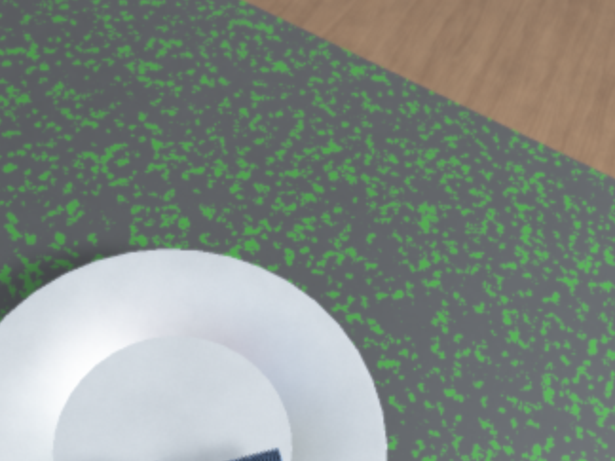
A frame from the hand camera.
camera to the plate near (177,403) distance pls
0.296 metres
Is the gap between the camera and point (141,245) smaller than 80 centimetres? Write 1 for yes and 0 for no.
1
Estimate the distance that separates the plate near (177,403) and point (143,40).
0.198 metres
